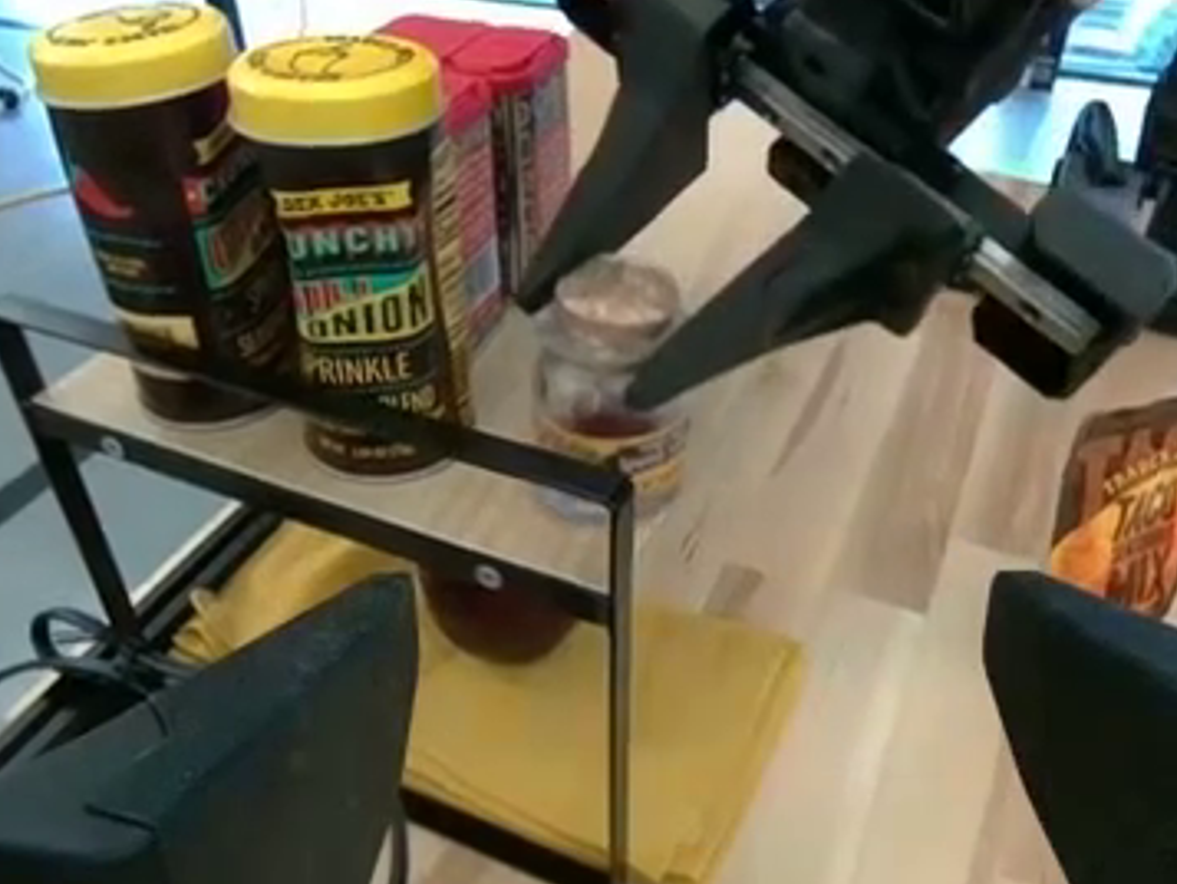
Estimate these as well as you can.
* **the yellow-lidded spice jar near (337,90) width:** 4.3 centimeters.
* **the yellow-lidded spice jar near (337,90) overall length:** 9.1 centimeters.
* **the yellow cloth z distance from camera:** 39.8 centimeters.
